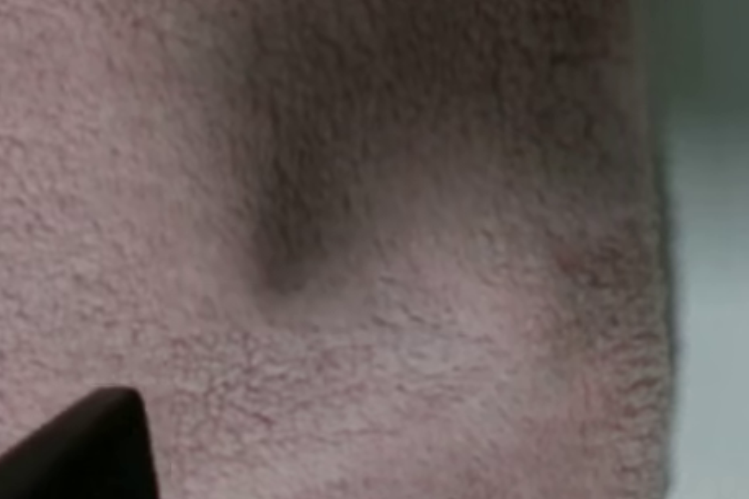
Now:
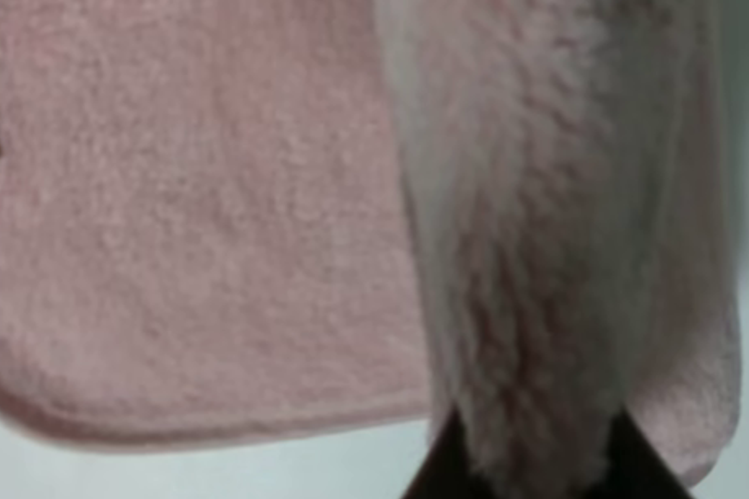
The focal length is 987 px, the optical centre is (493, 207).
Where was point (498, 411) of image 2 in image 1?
moved
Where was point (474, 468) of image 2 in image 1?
on the gripper
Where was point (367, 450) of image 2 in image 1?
out of view
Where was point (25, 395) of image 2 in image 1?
out of view
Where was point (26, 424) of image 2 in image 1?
out of view
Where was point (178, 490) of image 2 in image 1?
out of view
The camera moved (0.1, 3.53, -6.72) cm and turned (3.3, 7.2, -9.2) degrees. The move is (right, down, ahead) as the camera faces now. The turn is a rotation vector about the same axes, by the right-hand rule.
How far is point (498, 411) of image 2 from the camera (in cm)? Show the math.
Same point in image 1: it moved, so can't triangulate
Estimated depth ~ 10.3 cm
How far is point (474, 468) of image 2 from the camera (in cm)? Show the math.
Same point in image 1: it moves with the camera, so can't triangulate
Estimated depth ~ 9.7 cm
